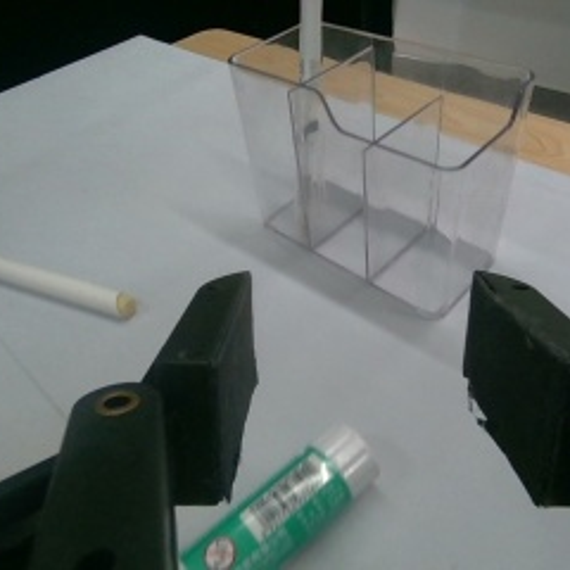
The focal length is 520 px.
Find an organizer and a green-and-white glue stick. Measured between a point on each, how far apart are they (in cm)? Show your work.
Organizer: at (376, 162), depth ≈ 21.1 cm
Green-and-white glue stick: at (279, 518), depth ≈ 16.6 cm
Difference in the image plane ≈ 13.1 cm
Depth difference = 21.1 − 16.6 = 4.5 cm
Total distance = √(difference in the image plane² + depth difference²) = √(13.1² + 4.5²) = 13.9 cm
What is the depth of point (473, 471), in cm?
19.6
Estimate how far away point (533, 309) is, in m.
0.086
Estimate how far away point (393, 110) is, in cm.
26.3
